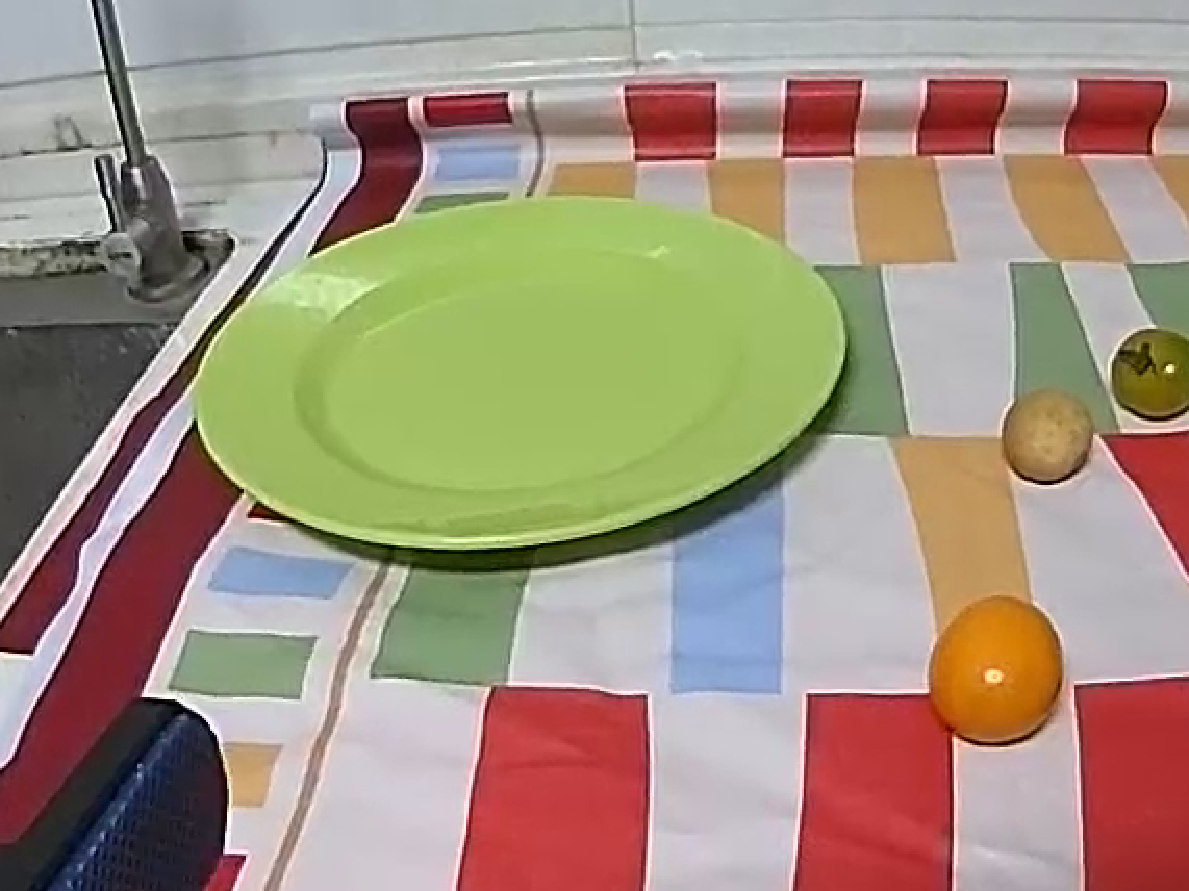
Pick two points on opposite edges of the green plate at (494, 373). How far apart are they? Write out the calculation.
Physical size ≈ 21.8 cm
Edge pixels: (196, 422), (842, 322)
Size in the image = sqrt((842 - 196)^2 + (422 - 322)^2) = 654 px
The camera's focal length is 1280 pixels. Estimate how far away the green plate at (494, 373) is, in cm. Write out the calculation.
Depth = focal length * physical size / size in the image = 1280 * 21.8 / 654 = 42.7 cm
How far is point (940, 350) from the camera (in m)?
0.449
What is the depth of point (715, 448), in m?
0.381
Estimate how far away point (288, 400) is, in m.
0.408
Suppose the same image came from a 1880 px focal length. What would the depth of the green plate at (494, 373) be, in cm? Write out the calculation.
Depth = focal length * physical size / size in the image = 1880 * 21.8 / 654 = 62.7 cm
